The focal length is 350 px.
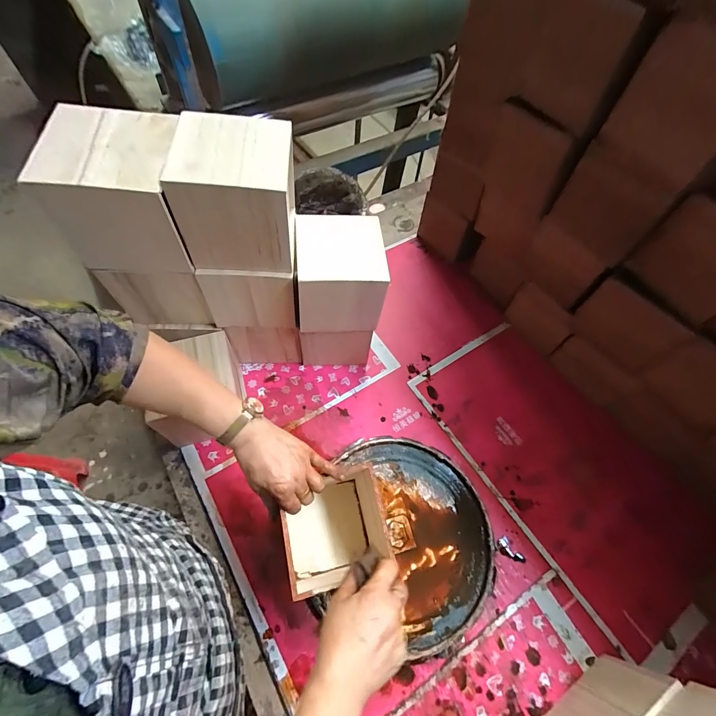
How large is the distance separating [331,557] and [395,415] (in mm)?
258

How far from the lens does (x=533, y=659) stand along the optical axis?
492 millimetres

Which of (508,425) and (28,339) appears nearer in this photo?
(28,339)

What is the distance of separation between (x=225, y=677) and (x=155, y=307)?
17.80 inches

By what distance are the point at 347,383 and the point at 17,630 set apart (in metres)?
0.55

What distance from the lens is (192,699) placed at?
0.27 m

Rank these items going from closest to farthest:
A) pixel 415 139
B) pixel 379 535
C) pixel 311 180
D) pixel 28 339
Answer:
1. pixel 28 339
2. pixel 379 535
3. pixel 311 180
4. pixel 415 139

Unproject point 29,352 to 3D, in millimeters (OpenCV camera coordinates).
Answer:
(-249, -4, 268)

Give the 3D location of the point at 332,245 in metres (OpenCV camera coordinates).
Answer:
(-0.041, -0.180, 0.566)

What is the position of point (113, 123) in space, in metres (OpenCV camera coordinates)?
(-0.261, -0.251, 0.378)

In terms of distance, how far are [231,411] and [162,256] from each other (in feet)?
0.67

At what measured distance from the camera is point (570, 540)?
22.85 inches

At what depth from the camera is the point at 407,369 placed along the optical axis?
0.71 meters

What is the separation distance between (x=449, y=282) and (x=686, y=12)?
1.715 ft

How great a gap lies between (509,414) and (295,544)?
0.44 metres

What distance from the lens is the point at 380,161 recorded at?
36.73 inches

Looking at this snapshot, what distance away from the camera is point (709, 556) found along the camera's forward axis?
0.54m

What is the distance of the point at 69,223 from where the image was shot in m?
0.38

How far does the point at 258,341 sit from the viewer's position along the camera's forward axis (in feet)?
2.02

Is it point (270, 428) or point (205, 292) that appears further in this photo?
point (205, 292)

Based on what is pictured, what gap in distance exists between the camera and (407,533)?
551mm

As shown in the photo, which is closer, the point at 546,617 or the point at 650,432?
the point at 546,617

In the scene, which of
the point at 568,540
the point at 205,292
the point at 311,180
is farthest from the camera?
the point at 311,180
